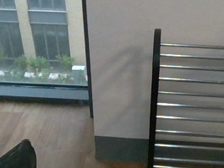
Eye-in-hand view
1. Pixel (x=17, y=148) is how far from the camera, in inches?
3.7
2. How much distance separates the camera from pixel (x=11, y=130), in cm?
141.6
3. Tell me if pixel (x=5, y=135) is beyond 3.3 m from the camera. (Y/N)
N.
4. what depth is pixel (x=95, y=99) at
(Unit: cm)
99.8
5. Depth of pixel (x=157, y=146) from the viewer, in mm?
1057
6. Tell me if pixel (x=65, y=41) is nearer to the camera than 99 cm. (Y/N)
N.
